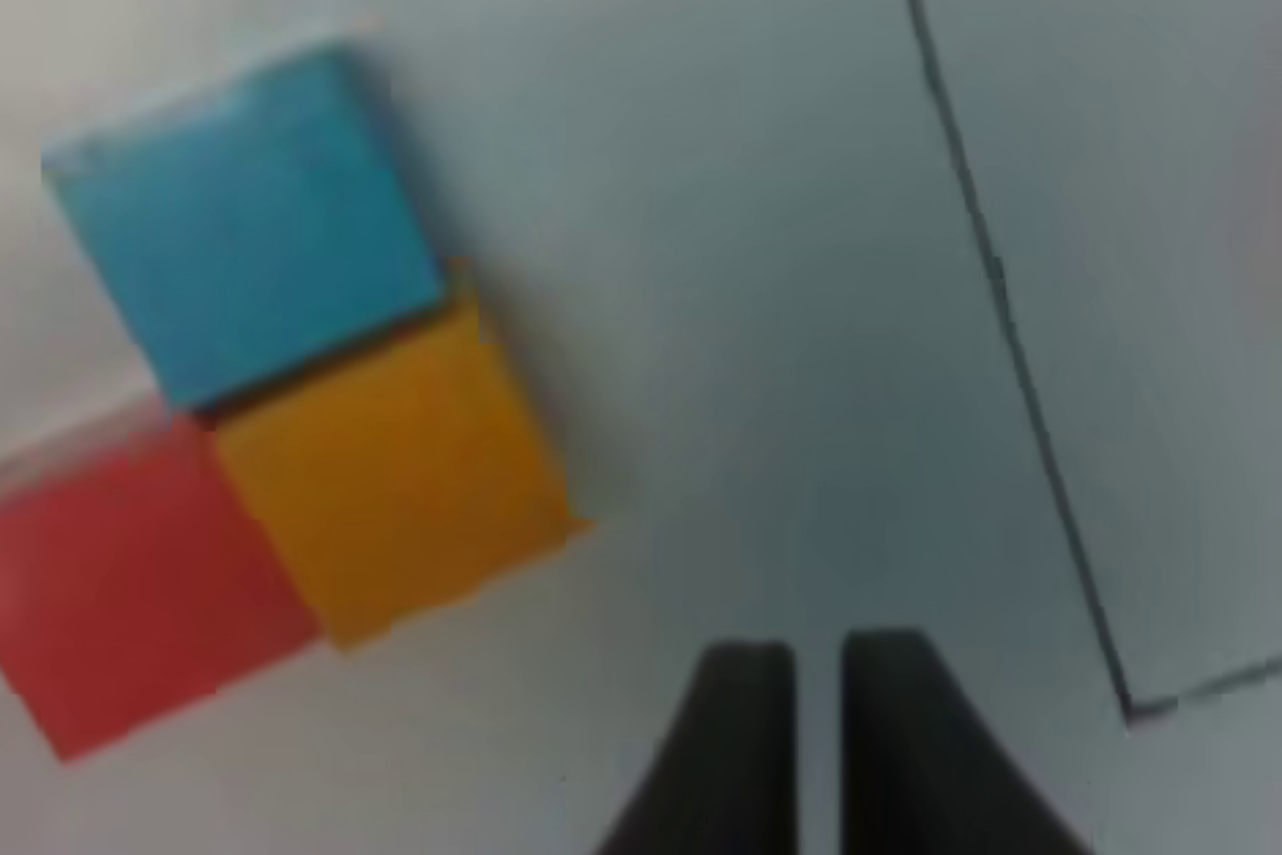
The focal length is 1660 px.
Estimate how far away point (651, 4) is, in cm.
27.4
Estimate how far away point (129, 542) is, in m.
0.23
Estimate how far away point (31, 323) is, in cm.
26.0
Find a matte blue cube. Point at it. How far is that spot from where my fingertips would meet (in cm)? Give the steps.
Where the fingertips would meet: pixel (781, 717), depth ≈ 12.0 cm
Matte blue cube: pixel (244, 225), depth ≈ 24.1 cm
Ahead = object depth − fingertip depth = 24.1 − 12.0 = 12.1 cm
Right of the fingertips ≈ -7.5 cm
Down from the fingertips ≈ -4.1 cm
Total distance = √(ahead² + right² + down²) = √(12.1² + (-7.5)² + (-4.1)²) = 14.8 cm
